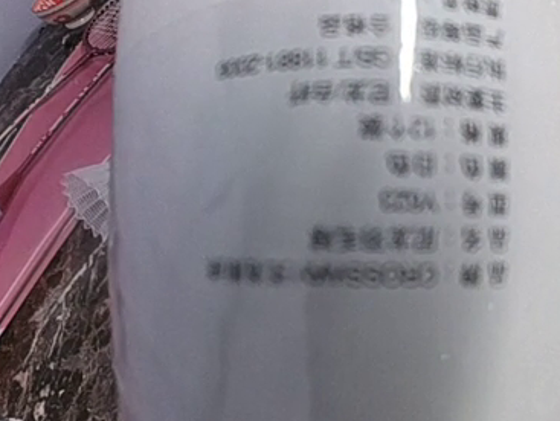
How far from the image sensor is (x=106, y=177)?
15.02 inches

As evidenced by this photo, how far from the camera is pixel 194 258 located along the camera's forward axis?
0.169 ft

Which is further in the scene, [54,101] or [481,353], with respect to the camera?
[54,101]

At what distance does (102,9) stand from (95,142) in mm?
318

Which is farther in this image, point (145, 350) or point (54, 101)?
point (54, 101)

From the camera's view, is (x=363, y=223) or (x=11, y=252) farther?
(x=11, y=252)

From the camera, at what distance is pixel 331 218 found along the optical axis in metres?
0.047

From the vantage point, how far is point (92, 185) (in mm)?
372

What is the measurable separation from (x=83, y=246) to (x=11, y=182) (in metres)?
0.123

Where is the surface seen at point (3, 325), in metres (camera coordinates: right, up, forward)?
(-0.222, -0.087, 0.373)

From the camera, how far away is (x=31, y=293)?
1.295 feet

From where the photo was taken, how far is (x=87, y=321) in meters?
0.358

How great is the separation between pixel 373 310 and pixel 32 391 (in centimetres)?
36.4

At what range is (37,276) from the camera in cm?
39.5

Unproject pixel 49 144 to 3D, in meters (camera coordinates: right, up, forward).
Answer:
(-0.235, 0.070, 0.498)

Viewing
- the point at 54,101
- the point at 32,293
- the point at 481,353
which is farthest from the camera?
the point at 54,101

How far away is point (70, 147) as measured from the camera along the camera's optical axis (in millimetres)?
480

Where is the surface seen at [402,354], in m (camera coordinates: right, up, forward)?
(0.011, -0.013, 0.045)

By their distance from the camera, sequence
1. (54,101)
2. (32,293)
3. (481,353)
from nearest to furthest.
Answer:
(481,353), (32,293), (54,101)

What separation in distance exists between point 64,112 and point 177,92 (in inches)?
20.03

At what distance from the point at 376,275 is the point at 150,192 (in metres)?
0.026

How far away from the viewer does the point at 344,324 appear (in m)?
0.046

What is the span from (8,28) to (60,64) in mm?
208
